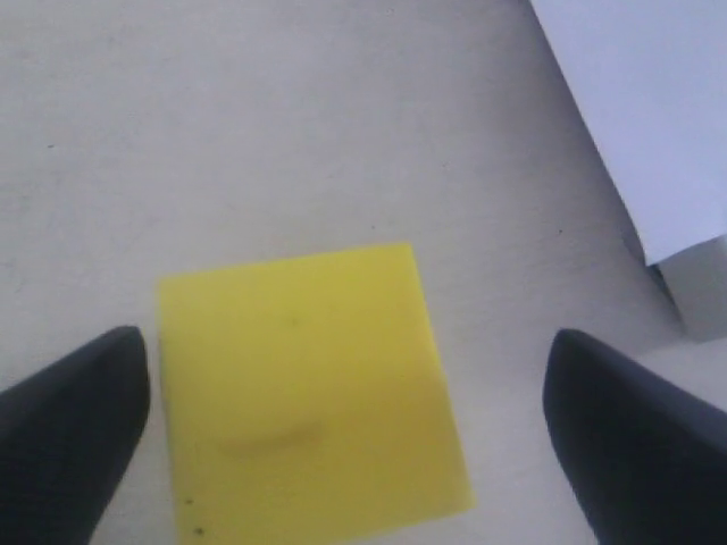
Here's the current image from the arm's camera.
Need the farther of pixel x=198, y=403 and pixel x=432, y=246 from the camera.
Pixel x=432, y=246.
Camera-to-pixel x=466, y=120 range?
0.218 metres.
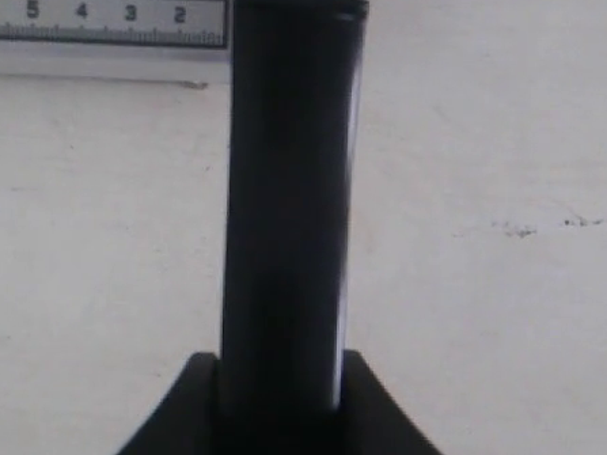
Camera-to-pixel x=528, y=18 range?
0.175 metres.
